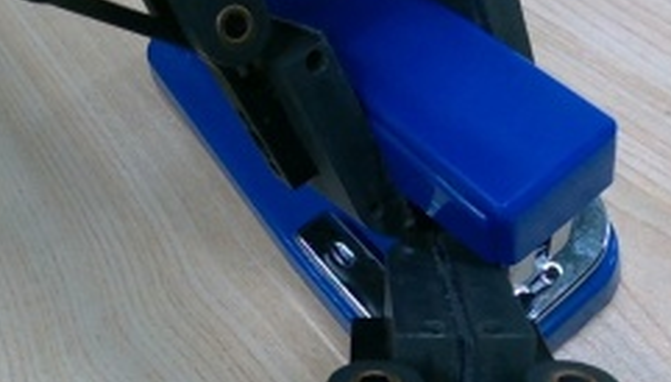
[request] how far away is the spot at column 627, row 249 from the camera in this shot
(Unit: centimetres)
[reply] 13.1
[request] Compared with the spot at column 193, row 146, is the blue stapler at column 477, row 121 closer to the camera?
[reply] Yes.
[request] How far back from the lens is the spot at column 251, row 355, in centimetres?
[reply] 13.0
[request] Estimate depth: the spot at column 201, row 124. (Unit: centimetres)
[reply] 16.1
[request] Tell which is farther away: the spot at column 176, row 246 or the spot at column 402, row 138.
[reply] spot at column 176, row 246
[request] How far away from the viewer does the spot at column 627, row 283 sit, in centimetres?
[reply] 12.6
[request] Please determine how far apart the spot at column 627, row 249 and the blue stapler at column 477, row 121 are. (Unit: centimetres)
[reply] 7.1
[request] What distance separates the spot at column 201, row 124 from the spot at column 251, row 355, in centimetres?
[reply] 6.3
